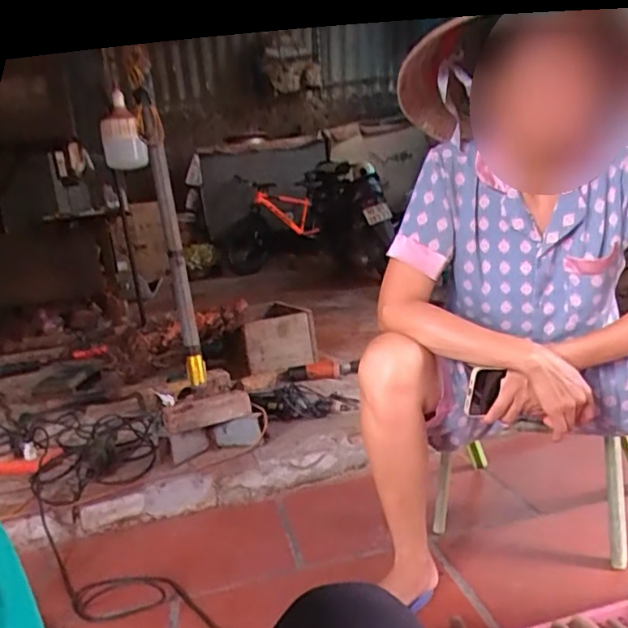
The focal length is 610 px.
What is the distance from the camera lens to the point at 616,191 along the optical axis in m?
0.952

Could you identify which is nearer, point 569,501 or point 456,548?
point 456,548

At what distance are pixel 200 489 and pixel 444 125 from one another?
100.1cm

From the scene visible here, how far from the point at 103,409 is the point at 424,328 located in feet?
5.103

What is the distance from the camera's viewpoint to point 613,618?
34.27 inches

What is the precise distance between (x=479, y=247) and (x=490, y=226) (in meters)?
0.040

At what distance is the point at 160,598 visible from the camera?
1.126 metres

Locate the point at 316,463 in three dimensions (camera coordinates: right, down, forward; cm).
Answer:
(0.7, 37.5, 151.9)

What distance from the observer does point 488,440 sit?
5.394 feet

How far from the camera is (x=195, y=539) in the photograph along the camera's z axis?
136.9cm

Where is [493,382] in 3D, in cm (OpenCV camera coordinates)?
(27.7, 10.6, 93.2)

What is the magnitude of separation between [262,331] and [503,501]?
110.6 centimetres

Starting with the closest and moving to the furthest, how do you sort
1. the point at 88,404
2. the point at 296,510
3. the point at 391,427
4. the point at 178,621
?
the point at 391,427 → the point at 178,621 → the point at 296,510 → the point at 88,404

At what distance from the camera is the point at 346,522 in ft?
4.417

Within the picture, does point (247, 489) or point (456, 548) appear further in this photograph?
point (247, 489)

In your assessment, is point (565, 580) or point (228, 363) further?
point (228, 363)

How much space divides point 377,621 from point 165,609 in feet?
2.845

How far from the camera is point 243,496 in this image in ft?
4.876

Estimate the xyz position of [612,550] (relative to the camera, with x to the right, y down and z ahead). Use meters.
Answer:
(0.545, 0.431, 1.104)

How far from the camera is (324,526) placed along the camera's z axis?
1382 millimetres

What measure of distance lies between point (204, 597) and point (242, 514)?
298 mm

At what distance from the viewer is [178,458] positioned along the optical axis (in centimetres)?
156.1

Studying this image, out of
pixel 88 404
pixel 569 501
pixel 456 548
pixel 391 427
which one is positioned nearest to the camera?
pixel 391 427
